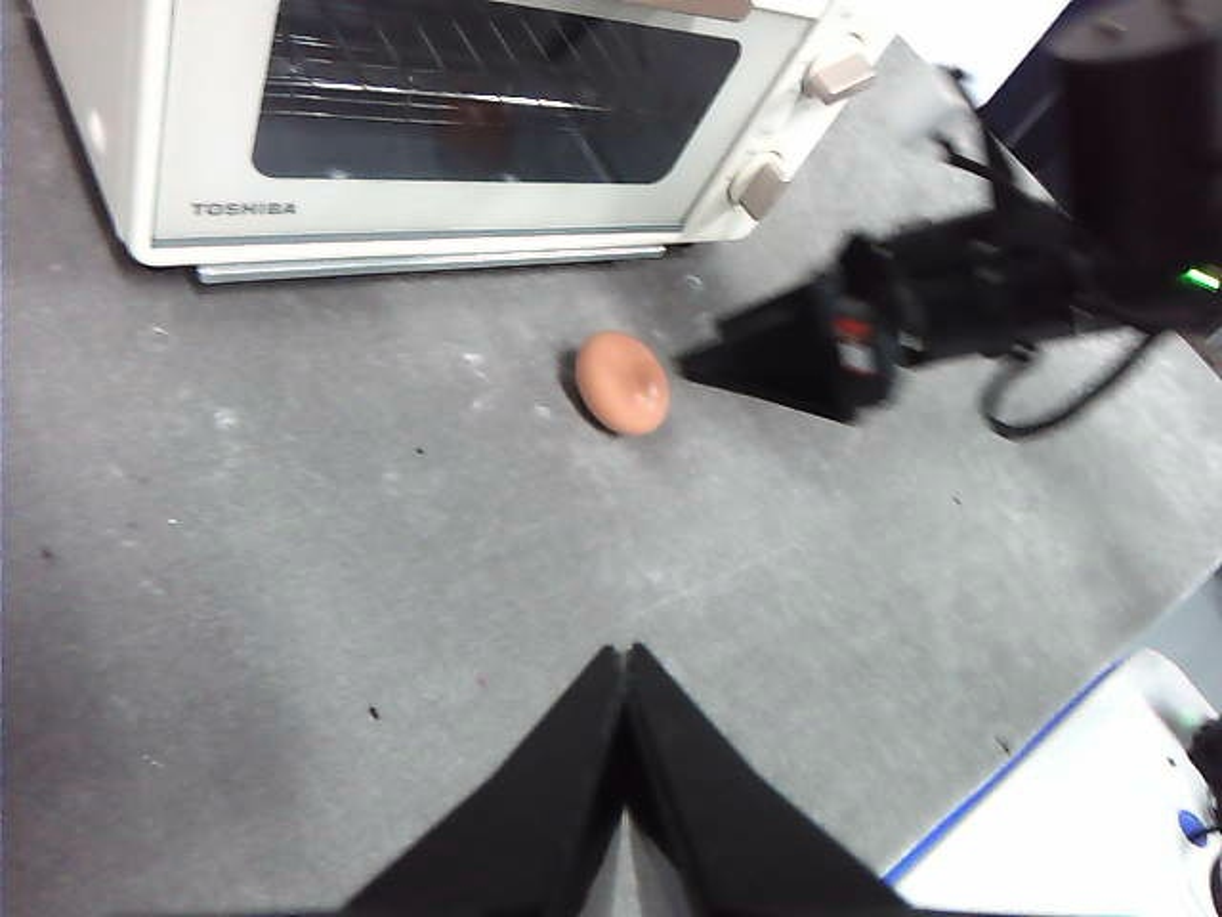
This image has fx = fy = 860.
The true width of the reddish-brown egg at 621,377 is 46 millimeters.
